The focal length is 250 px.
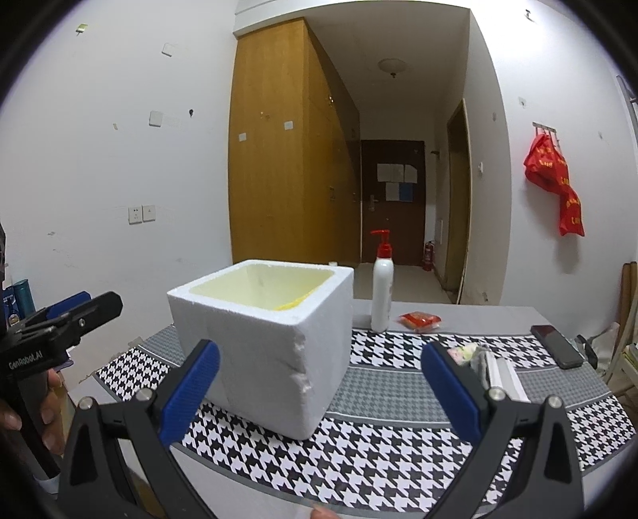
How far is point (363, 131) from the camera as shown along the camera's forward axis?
3.481 metres

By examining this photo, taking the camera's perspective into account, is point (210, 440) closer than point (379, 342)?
Yes

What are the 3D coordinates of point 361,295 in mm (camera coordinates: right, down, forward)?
(464, 263, 2709)

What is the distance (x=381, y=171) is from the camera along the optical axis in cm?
358.7

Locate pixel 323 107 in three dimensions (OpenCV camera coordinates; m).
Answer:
(0.033, -1.362, 1.709)

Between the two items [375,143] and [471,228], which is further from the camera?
[375,143]

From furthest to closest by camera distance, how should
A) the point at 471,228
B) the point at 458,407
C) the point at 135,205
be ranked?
1. the point at 471,228
2. the point at 135,205
3. the point at 458,407

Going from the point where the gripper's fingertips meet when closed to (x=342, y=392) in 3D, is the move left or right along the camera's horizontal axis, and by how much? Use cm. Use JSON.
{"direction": "right", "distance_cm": 3.1}

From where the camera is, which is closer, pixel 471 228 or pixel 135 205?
pixel 135 205

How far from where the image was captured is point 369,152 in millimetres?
3556

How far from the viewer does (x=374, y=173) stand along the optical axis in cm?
363.2

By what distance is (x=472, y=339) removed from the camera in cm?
41.0

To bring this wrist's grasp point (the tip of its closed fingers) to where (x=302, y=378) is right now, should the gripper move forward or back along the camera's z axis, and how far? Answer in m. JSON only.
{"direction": "forward", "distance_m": 0.074}

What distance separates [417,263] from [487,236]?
2.412 m

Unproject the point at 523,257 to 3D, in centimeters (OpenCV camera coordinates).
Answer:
(119.1, -8.4, 105.6)

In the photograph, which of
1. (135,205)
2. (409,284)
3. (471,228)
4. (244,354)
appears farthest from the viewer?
(409,284)

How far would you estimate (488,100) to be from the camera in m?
1.033

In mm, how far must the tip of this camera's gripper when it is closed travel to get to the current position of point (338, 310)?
148

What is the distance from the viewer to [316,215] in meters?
1.765

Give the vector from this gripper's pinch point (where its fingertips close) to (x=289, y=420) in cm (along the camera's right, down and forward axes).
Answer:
(-3.2, 11.8, 8.9)

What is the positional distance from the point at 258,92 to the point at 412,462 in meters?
1.966

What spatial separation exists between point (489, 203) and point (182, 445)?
1.908 m

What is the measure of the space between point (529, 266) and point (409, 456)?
4.755 ft

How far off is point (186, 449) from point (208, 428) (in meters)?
0.044

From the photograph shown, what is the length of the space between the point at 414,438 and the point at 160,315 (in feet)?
4.429

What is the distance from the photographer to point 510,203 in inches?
40.82

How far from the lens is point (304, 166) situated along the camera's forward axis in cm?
146.4
